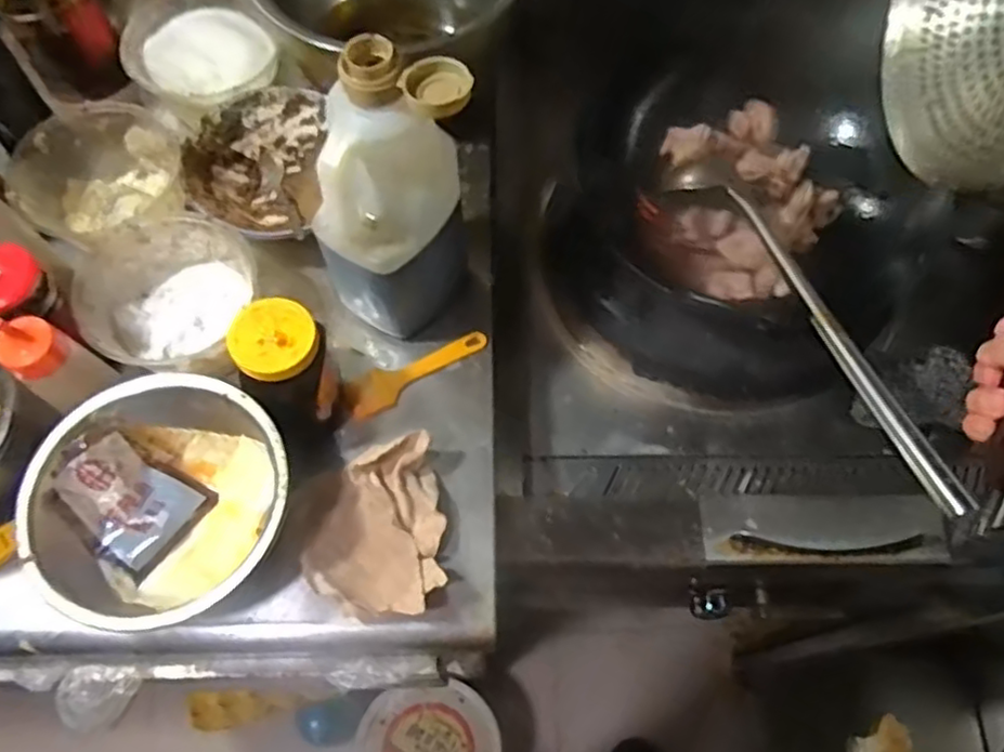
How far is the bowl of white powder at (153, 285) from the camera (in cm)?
68.0
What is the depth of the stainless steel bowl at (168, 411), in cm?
62.0
